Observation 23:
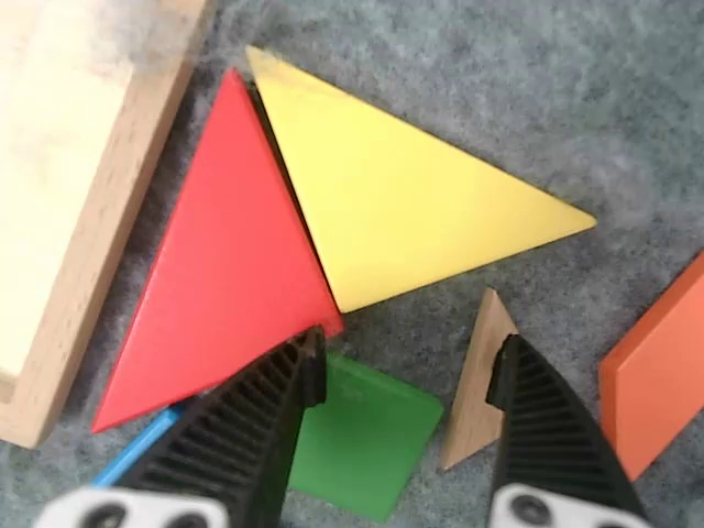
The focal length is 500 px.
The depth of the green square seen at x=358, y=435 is 5.0 inches.
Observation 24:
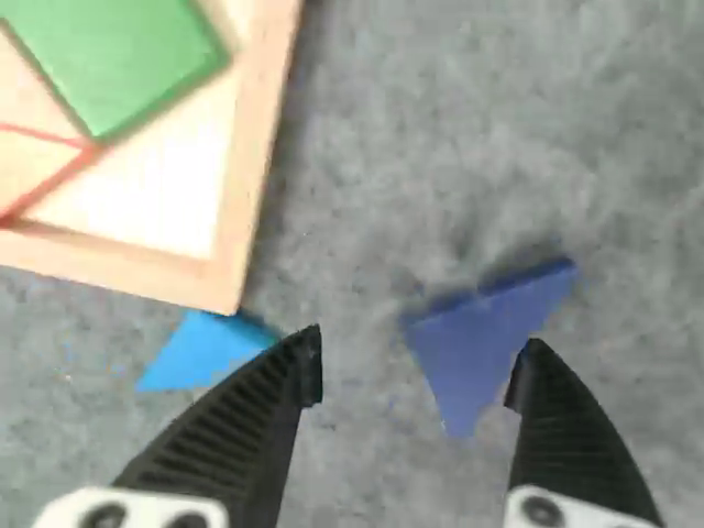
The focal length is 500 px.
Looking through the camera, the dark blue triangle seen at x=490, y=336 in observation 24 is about 5.6 inches away.
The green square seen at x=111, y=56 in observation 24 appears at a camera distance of 4.3 inches.
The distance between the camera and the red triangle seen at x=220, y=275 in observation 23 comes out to 4.8 inches.
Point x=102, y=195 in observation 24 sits 5.1 inches from the camera.
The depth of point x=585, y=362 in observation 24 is 6.0 inches.
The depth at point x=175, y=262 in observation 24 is 5.2 inches.
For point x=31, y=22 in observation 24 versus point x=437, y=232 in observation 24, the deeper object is point x=437, y=232 in observation 24.
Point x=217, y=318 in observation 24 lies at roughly 5.4 inches from the camera.
